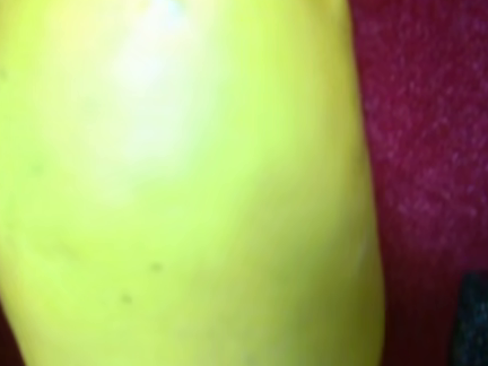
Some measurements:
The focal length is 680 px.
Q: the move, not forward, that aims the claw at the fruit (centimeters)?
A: left: 0.4 / up: 3.5
